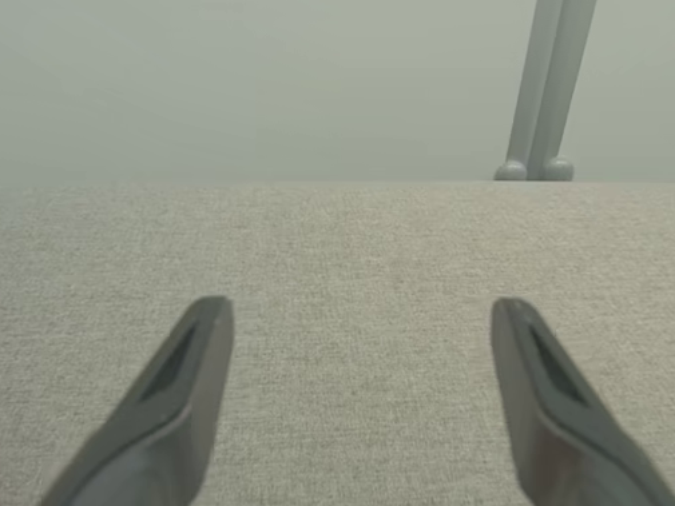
point (595, 310) observed depth: 29.4 cm
estimated depth of point (632, 199): 39.9 cm
point (231, 216) distance to camera: 35.6 cm
farther item, point (126, 115) vs point (217, 203): point (126, 115)
point (310, 187) depth from viewpoint: 39.7 cm
depth of point (138, 186): 38.6 cm
distance between point (595, 310) and point (217, 203): 20.6 cm
